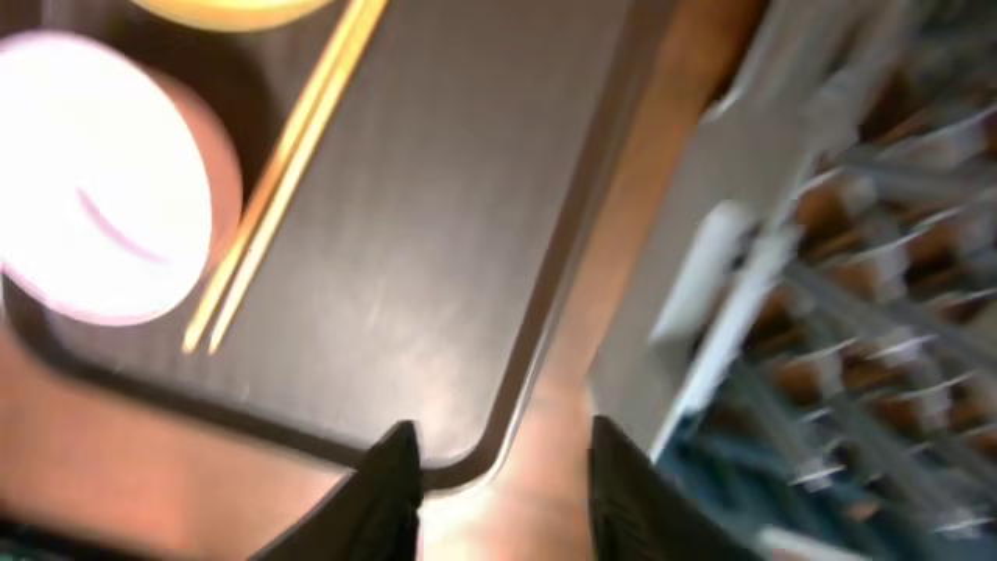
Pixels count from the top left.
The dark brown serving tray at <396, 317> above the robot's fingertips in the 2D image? yes
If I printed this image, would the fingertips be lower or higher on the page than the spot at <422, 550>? higher
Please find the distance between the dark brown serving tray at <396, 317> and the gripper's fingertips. 18.3 centimeters
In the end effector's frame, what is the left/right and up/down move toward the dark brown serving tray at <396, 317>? 5.3 centimeters to the left / 6.0 centimeters down
